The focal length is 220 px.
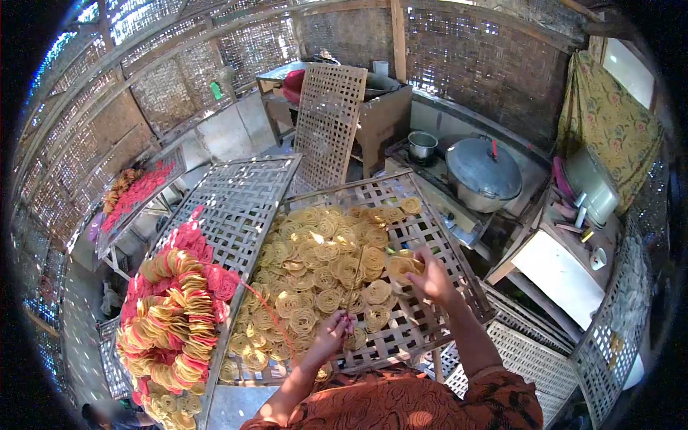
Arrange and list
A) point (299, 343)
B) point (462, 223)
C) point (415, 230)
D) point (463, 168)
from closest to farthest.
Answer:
point (299, 343), point (415, 230), point (463, 168), point (462, 223)

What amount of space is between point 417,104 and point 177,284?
1.686 meters

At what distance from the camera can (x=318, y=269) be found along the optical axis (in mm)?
554

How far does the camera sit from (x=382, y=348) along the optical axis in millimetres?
442

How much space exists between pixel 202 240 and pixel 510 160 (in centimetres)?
143.4

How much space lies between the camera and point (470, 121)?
45.95 inches

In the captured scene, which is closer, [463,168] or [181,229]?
[181,229]

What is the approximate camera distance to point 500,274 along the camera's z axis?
86.0cm

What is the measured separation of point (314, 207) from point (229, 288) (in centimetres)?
35.7

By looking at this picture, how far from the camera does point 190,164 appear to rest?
1.733m

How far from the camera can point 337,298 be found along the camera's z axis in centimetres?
51.8

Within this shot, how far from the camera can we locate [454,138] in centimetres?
121.3

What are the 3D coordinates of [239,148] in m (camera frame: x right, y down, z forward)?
(-1.108, -0.664, 2.037)

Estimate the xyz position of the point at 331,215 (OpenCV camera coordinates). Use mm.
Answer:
(-42, 11, 684)

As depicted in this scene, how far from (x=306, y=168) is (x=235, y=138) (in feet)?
3.136

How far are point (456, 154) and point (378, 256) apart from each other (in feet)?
2.405

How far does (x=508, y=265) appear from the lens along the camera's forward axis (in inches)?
30.49

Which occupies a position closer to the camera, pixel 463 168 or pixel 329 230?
pixel 329 230

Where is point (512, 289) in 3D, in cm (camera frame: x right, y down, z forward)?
(87.2, 40.5, 84.7)

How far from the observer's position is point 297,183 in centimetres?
180.0

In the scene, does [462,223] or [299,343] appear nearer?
[299,343]

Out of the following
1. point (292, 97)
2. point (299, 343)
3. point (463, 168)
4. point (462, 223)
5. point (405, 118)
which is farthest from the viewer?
point (292, 97)

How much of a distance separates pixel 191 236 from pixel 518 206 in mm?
1796
